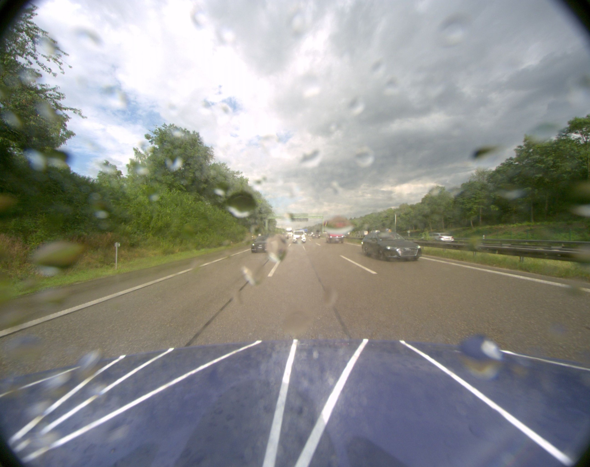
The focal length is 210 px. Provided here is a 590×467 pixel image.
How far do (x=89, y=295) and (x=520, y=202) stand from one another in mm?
82808

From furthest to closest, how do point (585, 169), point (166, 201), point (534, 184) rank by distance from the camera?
point (534, 184), point (585, 169), point (166, 201)

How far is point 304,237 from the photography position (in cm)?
3270

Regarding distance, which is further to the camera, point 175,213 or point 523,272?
point 175,213

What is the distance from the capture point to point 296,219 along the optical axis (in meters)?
76.2

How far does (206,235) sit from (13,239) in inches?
637

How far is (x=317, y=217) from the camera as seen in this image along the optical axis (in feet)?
247

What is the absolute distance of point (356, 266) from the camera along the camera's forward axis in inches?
378

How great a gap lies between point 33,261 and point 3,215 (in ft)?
9.56

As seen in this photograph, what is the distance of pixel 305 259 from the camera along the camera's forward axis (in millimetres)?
12683

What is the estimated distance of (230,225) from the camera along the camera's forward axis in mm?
37264

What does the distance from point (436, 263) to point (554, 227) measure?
35.9 meters

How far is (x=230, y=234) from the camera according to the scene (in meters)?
35.1

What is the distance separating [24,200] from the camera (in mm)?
11601

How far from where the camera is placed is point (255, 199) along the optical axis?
56.7 meters

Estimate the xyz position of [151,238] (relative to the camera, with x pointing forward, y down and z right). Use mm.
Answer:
(16829, 244, -11765)

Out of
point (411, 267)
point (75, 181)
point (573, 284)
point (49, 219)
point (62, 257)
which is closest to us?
point (573, 284)

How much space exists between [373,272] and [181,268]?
30.9ft

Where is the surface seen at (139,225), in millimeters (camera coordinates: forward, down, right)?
(16544, -827, -12519)

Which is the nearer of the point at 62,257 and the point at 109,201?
the point at 62,257

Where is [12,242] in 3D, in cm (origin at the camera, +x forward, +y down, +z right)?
(890, 30, -1219)

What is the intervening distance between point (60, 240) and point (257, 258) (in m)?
10.2
